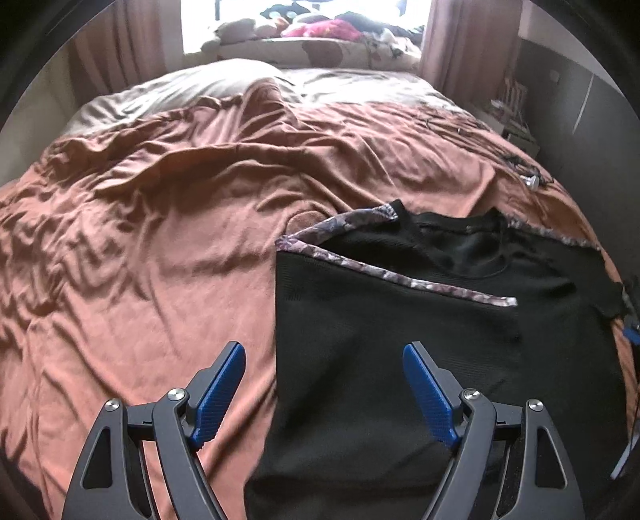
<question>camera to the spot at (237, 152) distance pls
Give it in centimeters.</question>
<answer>Close to 29.5 cm.</answer>
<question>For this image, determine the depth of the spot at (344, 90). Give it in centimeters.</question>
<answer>Maybe 58.9 cm.</answer>
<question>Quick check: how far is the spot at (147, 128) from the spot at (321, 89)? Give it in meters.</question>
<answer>Straight line: 0.508 m.</answer>
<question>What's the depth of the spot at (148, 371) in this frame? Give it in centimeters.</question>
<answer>Depth: 16.9 cm.</answer>
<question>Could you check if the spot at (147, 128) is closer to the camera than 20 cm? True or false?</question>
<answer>False</answer>
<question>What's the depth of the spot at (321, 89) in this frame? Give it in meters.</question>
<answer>I'd say 0.588 m.</answer>
